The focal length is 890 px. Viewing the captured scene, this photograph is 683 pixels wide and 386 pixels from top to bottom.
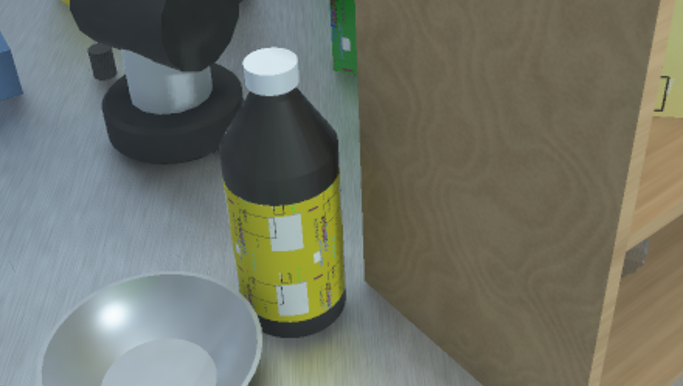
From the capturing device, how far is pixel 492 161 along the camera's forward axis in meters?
0.440

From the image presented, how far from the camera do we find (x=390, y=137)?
0.508 meters

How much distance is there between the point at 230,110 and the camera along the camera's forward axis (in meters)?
0.725

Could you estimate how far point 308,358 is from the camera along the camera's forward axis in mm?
561

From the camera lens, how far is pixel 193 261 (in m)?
0.634

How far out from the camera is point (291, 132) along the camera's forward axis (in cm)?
49.2

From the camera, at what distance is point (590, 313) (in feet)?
1.406

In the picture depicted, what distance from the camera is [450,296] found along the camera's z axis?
20.75 inches
